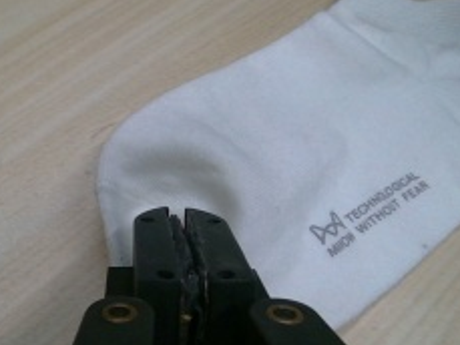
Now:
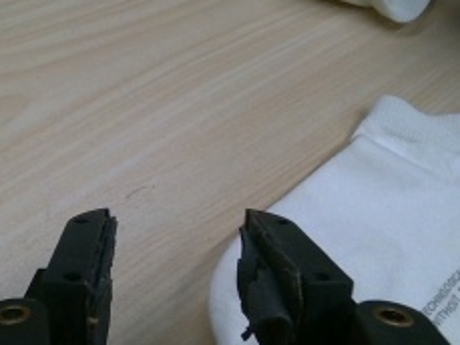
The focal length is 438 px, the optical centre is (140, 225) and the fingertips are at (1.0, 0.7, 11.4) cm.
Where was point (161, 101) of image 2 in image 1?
[133, 21]
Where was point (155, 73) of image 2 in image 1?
out of view
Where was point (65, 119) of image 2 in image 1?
[18, 48]
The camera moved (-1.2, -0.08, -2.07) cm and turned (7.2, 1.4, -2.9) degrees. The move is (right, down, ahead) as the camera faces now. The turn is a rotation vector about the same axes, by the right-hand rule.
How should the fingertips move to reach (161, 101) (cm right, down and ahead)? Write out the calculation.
Match in image 1: (133, 21)
Lens distortion: small
With the camera's turn undone = (133, 21) rotated by (-7.2, -1.4, 2.9) degrees = (131, 84)
Disparity in x = 131 − 161 = -30 px
Pixels from centre = 131 − 140 = -9 px
Depth = (focal length × move right − pixels from centre × move ahead) / disparity = (438 × (-1.2) − (-9) × (-2.07)) / (-30) = (-525.6 − 18.63) / (-30) = -544.23 / (-30) = 18.1 cm
Right of the camera = (x − centre x) × depth / focal length = (161 − 140) × 18.1 / 438 = 0.9 cm
Down from the camera = (y − centre y) × depth / focal length = (101 − 225) × 18.1 / 438 = -5.1 cm
From the fingertips = (right, down, depth) − fingertips = (0.9, -5.1, 18.1) − (1.0, 0.7, 11.4) = (-0.1, -5.8, 6.7) cm
Between the fingers? no
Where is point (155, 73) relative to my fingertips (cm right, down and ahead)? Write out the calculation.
Match in image 1: out of view, so can't triangulate
Depth ≈ 19.0 cm
Right of the camera = (x − centre x) × depth / focal length = (155 − 140) × 19.0 / 438 = 0.7 cm
Down from the camera = (y − centre y) × depth / focal length = (73 − 225) × 19.0 / 438 = -6.6 cm
From the fingertips = (right, down, depth) − fingertips = (0.7, -6.6, 19.0) − (1.0, 0.7, 11.4) = (-0.3, -7.3, 7.6) cm
Between the fingers? no
